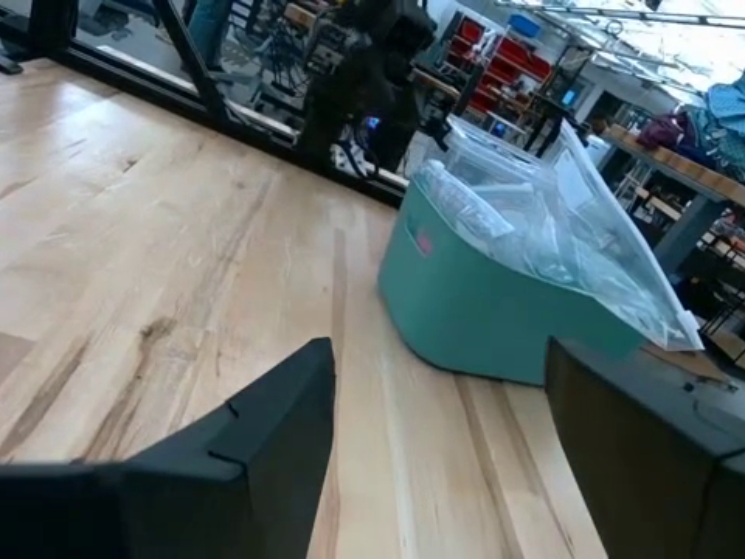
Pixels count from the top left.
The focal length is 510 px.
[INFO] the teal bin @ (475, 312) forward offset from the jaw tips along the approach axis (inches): 10.8
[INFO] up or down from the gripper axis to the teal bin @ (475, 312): down
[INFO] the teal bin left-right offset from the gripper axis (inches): right by 2.3
